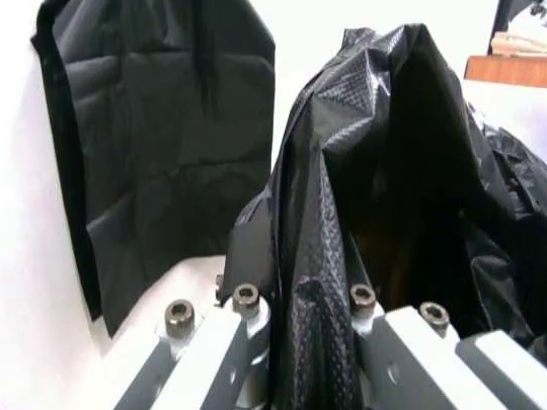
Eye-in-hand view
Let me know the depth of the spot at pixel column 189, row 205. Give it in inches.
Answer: 18.6 inches.
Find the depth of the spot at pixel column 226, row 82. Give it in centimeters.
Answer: 45.9 centimeters.
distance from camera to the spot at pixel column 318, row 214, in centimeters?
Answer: 9.8 centimeters.
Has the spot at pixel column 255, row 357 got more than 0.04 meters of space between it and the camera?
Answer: Yes.
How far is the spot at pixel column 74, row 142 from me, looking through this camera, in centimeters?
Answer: 33.1 centimeters.
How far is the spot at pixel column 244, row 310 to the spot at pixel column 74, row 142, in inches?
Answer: 12.7 inches.
